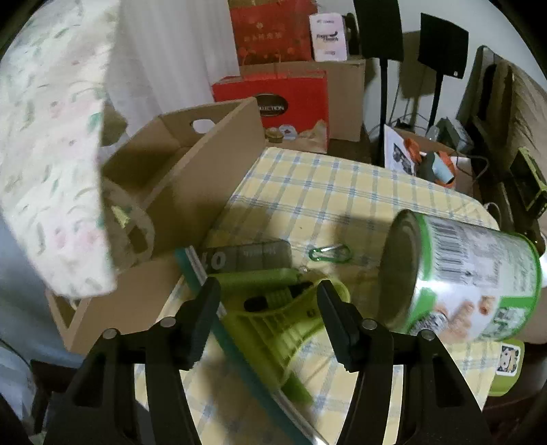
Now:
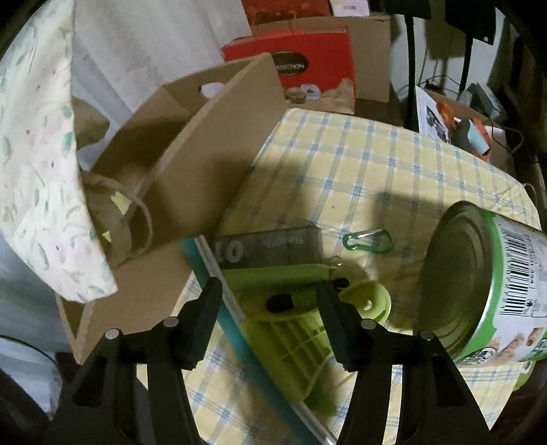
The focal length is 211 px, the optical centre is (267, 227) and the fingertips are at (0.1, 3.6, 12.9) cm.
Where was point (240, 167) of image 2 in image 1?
[224, 195]
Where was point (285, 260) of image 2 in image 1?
[261, 267]
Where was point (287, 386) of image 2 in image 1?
[266, 376]
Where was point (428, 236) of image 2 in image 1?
[381, 247]
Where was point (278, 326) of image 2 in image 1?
[255, 320]
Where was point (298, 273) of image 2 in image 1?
[273, 277]
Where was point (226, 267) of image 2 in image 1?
[212, 273]
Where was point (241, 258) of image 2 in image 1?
[224, 266]
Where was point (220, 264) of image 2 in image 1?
[206, 270]
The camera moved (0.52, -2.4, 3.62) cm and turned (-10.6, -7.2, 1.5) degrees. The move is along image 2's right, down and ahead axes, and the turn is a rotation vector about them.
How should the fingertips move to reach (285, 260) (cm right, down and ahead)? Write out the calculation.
Match in image 1: (261, 267)
Lens distortion: small
With the camera's turn undone = (261, 267) rotated by (10.6, 7.2, -1.5) degrees = (288, 227)
Shift in y = 227 - 260 = -33 px
Pixels from centre = 227 - 227 = 0 px
Depth = (focal length * move down - pixels from centre * move ahead) / shift = (211 * (-2.4) - 0 * 3.62) / (-33) = (-506.4 - 0) / (-33) = -506.4 / (-33) = 15.3 cm
Right of the camera = (x - centre x) * depth / focal length = (285 - 267) * 15.3 / 211 = 1.3 cm
Down from the camera = (y - centre y) * depth / focal length = (260 - 227) * 15.3 / 211 = 2.4 cm
From the fingertips = (right, down, depth) - fingertips = (1.3, 2.4, 15.3) - (0.1, 3.6, 12.9) = (1.2, -1.2, 2.4) cm
Between the fingers? no
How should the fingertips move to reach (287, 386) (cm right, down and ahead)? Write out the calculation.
Match in image 1: (266, 376)
Lens distortion: too large to triangulate
Depth: about 11.4 cm
Right of the camera: about 1.4 cm
Down from the camera: about 11.0 cm
From the fingertips = (right, down, depth) - fingertips = (1.4, 11.0, 11.4) - (0.1, 3.6, 12.9) = (1.3, 7.4, -1.5) cm
Between the fingers? no
